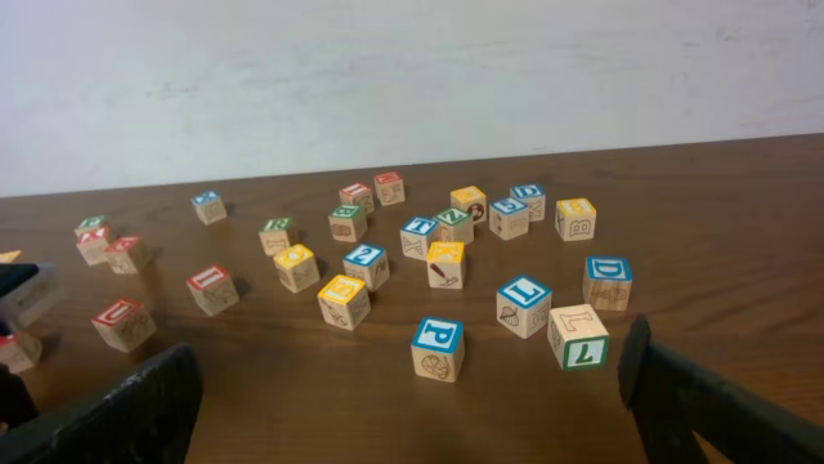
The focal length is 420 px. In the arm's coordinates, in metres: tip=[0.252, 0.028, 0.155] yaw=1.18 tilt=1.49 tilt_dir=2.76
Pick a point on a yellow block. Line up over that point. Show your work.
Yellow block: pixel (296, 253)
Going straight down, the gripper lands: below the picture
Gap right in the picture ≈ -0.126 m
Gap up in the picture ≈ 0.268 m
Picture right, in the arm's axes = (cos(yaw), sin(yaw)) = (cos(1.18), sin(1.18)) = (0.381, 0.925)
Picture up, in the arm's axes = (-sin(yaw), cos(yaw)) = (-0.925, 0.381)
Move = gap right · picture right + gap up · picture up = -0.126 · (0.381, 0.925) + 0.268 · (-0.925, 0.381) = (-0.296, -0.014) m
Goal = tip + move = (0.252, 0.028) + (-0.296, -0.014) = (-0.044, 0.014) m
Distance to move = √((-0.296)² + (-0.014)²) = 0.296 m
Lined up to begin with (within 0.02 m)? 0.296 ≥ 0.02, so no
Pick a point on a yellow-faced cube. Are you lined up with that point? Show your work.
Yellow-faced cube: pixel (344, 295)
Going straight down, the gripper lands: below the picture
Gap right in the picture ≈ -0.071 m
Gap up in the picture ≈ 0.201 m
Picture right, in the arm's axes = (cos(yaw), sin(yaw)) = (cos(1.18), sin(1.18)) = (0.381, 0.925)
Picture up, in the arm's axes = (-sin(yaw), cos(yaw)) = (-0.925, 0.381)
Move = gap right · picture right + gap up · picture up = -0.071 · (0.381, 0.925) + 0.201 · (-0.925, 0.381) = (-0.213, 0.011) m
Goal = tip + move = (0.252, 0.028) + (-0.213, 0.011) = (0.039, 0.039) m
Distance to move = √((-0.213)² + 0.011²) = 0.213 m
Lined up (within 0.02 m)? 0.213 ≥ 0.02, so no
